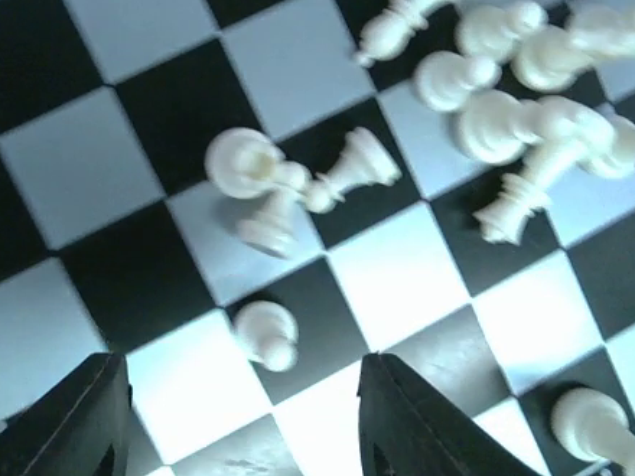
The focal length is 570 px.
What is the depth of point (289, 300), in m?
0.15
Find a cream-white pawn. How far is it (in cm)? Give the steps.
Location: (492, 31)
Opposite edges: (455, 38), (541, 28)
Apparent size = sqrt((541 - 455)^2 + (38 - 28)^2) = 87 px
Real size: about 2.3 cm
Distance from the camera = focal length * real size / apparent size = 570 * 2.3 / 87 = 15.1 cm
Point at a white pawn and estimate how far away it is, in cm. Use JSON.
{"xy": [264, 325], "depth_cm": 14.3}
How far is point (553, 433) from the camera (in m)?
0.16
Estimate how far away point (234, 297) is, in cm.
15.0
